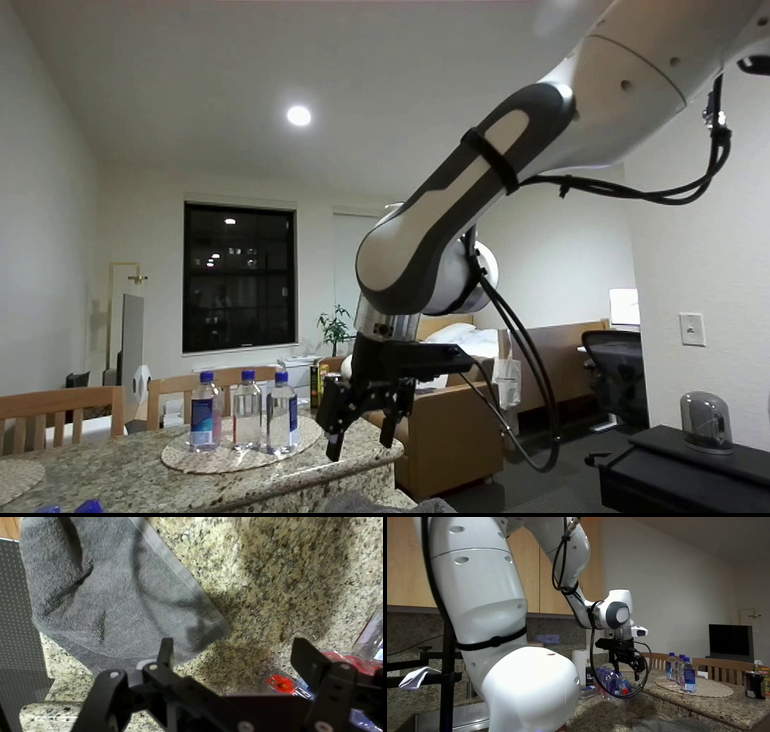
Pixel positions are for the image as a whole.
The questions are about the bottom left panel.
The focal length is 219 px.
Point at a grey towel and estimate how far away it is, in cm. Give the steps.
Location: (113, 592)
Edges: (30, 598), (197, 582)
Span in pixels = sqrt((197 - 30)^2 + (598 - 582)^2) = 168 px
Actual span ≈ 25.9 cm
Distance = focal length * actual span / span in pixels = 219 * 25.9 / 168 = 33.8 cm
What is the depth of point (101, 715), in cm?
8.2
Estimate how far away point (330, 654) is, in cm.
55.0
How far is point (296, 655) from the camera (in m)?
0.153
